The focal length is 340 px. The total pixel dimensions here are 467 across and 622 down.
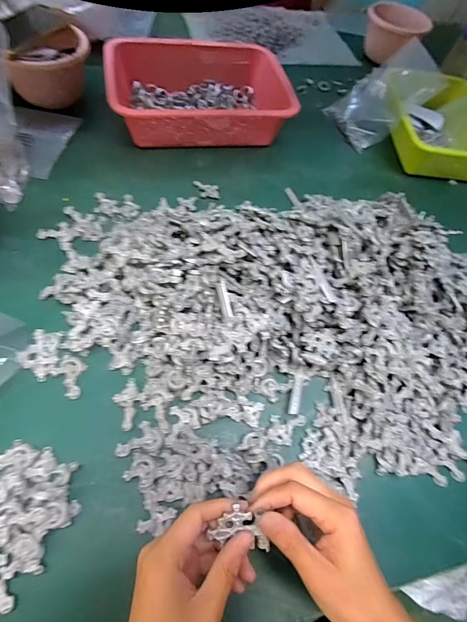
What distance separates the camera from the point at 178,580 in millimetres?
213

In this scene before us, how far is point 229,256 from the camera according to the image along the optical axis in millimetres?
391

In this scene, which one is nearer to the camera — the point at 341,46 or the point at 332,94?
the point at 332,94

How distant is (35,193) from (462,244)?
2.280 ft

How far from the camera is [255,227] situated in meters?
0.42

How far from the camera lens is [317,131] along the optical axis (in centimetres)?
68.0

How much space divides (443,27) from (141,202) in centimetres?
81.0

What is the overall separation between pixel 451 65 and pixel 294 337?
804 mm

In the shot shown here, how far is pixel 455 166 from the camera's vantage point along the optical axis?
0.65 metres

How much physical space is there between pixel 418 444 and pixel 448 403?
0.06 meters

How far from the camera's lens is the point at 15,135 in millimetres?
515

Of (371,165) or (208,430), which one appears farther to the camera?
(371,165)

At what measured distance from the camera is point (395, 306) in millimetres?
395

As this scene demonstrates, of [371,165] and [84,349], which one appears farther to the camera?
[371,165]

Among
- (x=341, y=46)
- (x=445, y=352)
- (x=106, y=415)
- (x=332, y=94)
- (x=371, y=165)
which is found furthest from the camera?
(x=341, y=46)

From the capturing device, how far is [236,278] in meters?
0.42

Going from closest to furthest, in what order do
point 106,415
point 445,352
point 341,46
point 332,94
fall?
point 106,415 → point 445,352 → point 332,94 → point 341,46

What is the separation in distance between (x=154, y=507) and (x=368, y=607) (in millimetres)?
183

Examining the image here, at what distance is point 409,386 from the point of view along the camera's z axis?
1.247ft

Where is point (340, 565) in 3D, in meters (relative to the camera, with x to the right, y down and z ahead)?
(0.071, 0.169, 0.228)

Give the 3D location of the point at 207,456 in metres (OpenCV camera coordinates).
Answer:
(-0.025, 0.139, 0.327)

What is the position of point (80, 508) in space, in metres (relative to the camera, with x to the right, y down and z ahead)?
(-0.138, 0.179, 0.310)

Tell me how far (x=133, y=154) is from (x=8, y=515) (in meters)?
0.52
